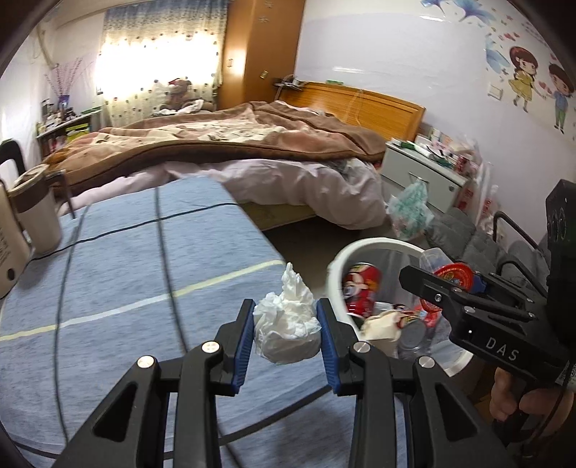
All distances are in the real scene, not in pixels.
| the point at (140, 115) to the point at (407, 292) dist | 277.4 centimeters |
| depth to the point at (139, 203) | 33.1 centimeters |
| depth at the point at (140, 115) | 175.0 centimeters |
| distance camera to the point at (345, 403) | 14.8 centimeters |
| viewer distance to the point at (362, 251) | 32.0 centimeters |
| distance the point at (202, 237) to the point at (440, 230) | 59.2 centimeters |
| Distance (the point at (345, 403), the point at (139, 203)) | 41.8 centimeters |
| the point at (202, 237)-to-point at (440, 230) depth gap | 22.3 centimeters |
